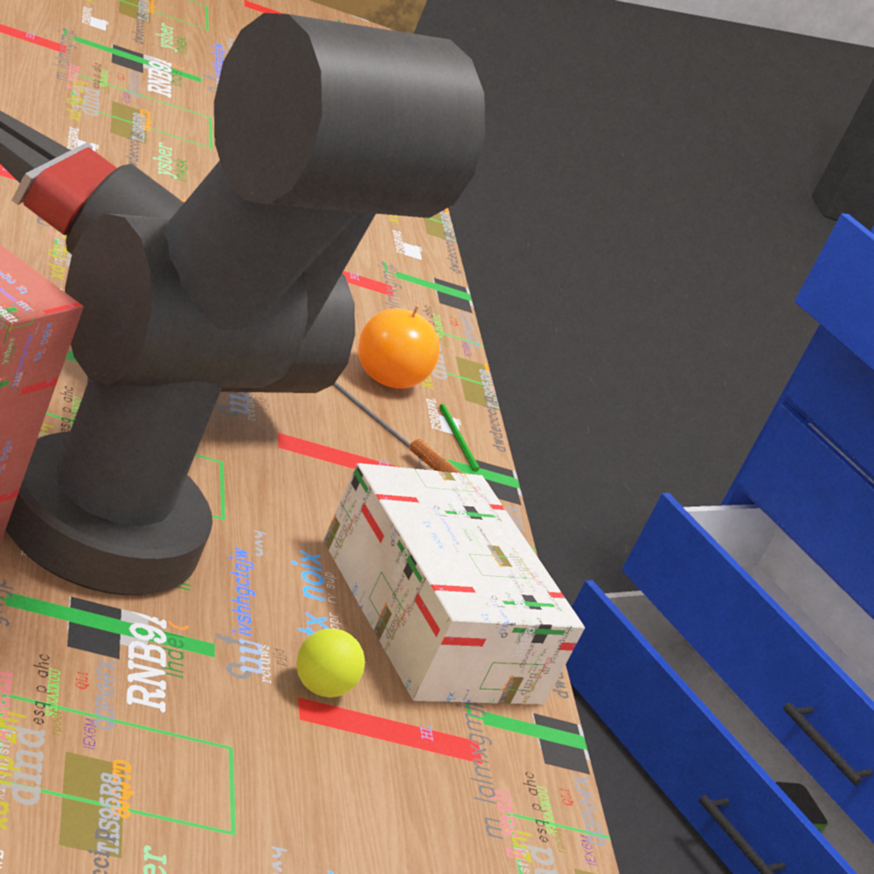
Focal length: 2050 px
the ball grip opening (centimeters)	4
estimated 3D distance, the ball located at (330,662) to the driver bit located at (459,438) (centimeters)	38
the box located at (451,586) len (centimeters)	18
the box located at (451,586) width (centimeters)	12
